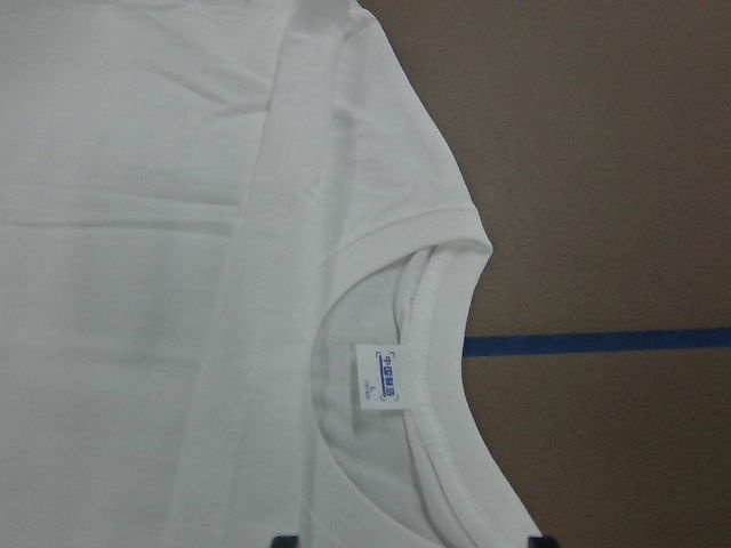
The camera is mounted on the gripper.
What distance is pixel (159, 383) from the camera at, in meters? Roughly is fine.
0.25 metres from the camera.
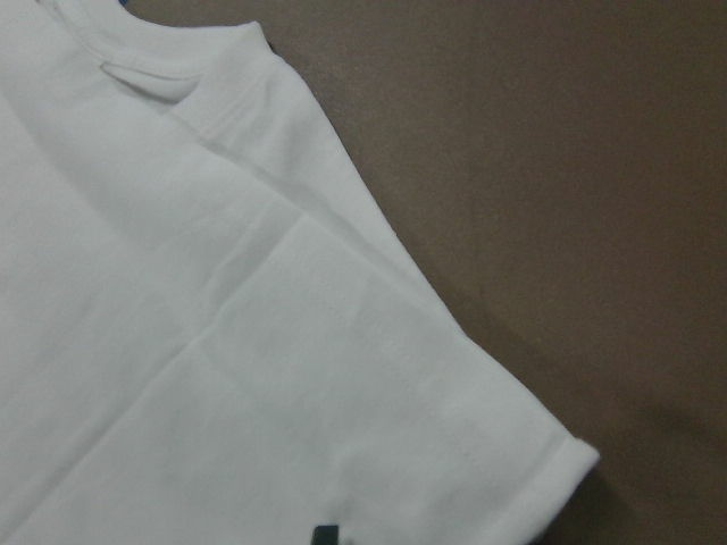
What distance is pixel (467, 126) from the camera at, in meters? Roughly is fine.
0.19 metres from the camera.
